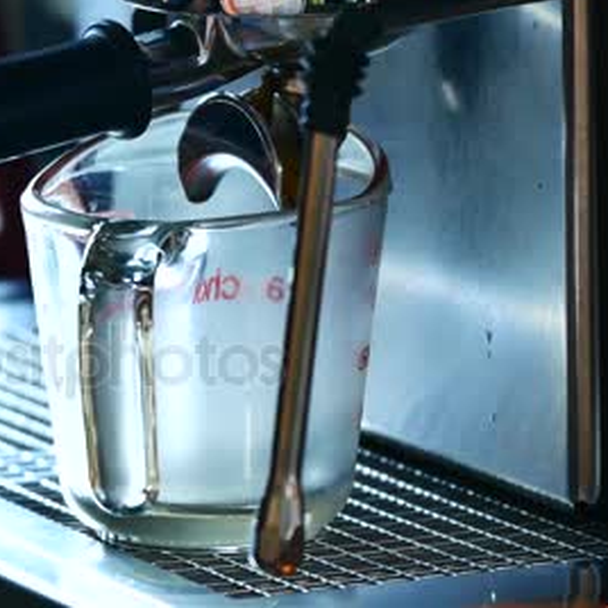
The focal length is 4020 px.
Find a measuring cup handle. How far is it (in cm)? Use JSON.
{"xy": [119, 366], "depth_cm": 95.4}
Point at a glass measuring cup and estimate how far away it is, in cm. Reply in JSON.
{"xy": [191, 336], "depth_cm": 95.3}
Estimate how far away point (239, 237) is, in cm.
94.7
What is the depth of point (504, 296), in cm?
101.6
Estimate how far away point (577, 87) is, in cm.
98.4
